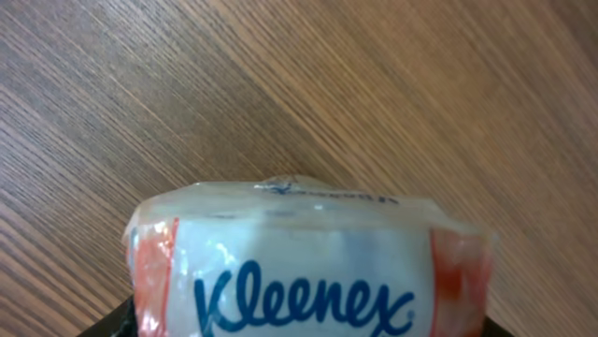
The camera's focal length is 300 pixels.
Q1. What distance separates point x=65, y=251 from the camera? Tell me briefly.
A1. Looks like 14.1 cm.

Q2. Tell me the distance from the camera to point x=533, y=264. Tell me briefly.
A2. Depth: 18.8 cm.

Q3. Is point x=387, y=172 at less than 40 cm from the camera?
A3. Yes

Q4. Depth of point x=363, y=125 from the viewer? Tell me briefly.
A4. Close to 16.2 cm.

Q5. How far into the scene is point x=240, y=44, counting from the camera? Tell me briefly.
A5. Estimated at 14.9 cm.

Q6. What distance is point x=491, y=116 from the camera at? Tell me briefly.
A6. Approximately 17.6 cm.

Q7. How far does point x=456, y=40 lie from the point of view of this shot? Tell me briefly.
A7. Around 16.8 cm.

